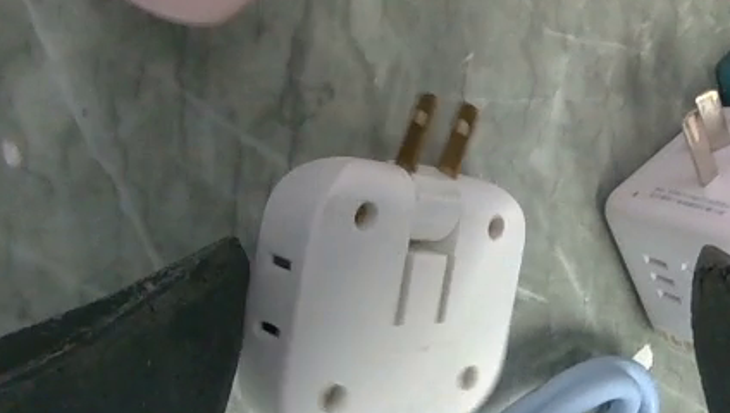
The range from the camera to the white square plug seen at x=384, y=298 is 16 cm.
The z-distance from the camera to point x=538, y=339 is 21 cm.
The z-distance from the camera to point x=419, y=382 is 17 cm.
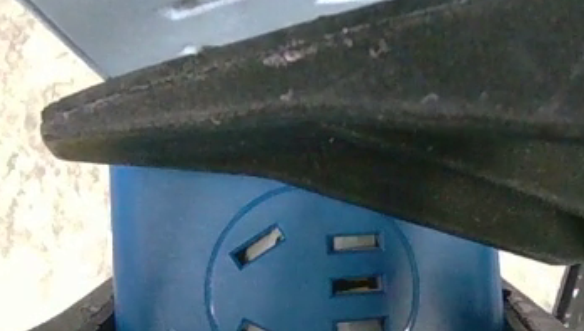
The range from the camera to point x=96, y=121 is 8 cm.
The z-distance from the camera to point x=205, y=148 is 9 cm.
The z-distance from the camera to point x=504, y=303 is 12 cm.
